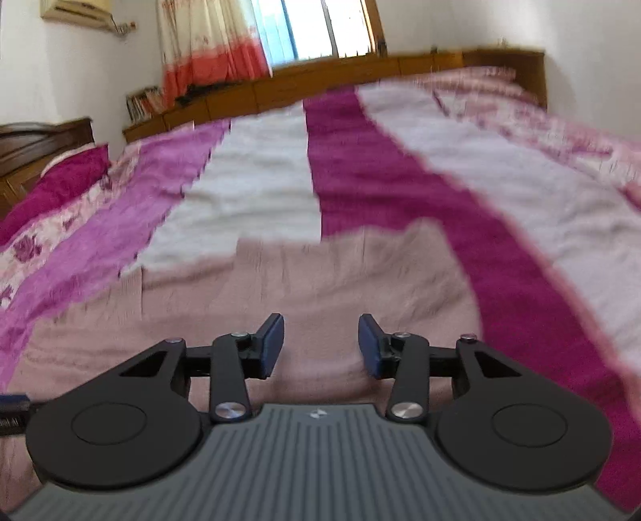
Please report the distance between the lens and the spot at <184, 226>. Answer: 437 millimetres
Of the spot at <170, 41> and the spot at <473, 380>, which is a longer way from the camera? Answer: The spot at <170, 41>
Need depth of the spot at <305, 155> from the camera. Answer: 585 millimetres
